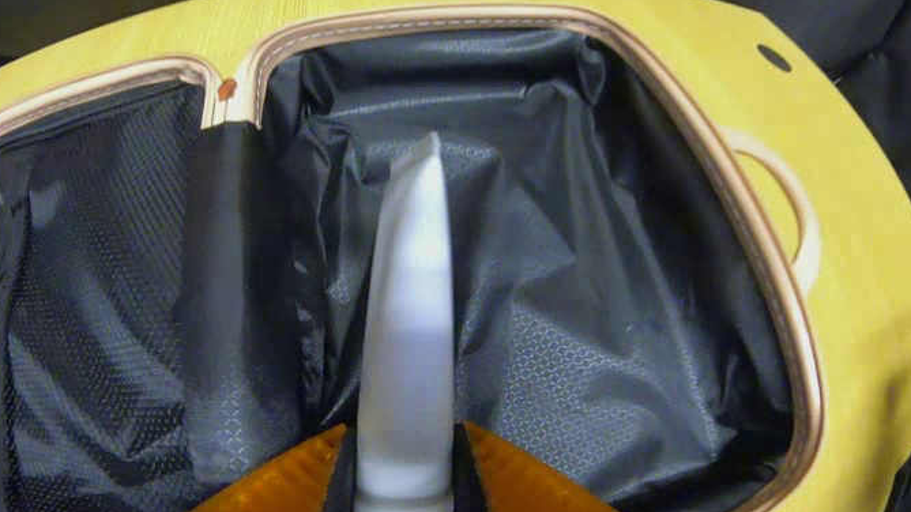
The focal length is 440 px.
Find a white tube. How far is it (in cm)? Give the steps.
Pixel: (409, 327)
Opposite edges: (363, 351), (454, 354)
Size in the image = √((454 - 363)² + (354 - 351)²) = 91 px
True size ≈ 3.0 cm
Depth = focal length · true size / size in the image = 440 · 3.0 / 91 = 14.5 cm
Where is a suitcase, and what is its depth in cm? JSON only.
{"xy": [770, 301], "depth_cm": 14.0}
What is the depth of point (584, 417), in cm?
17.7
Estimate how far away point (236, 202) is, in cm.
16.1
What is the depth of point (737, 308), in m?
0.159
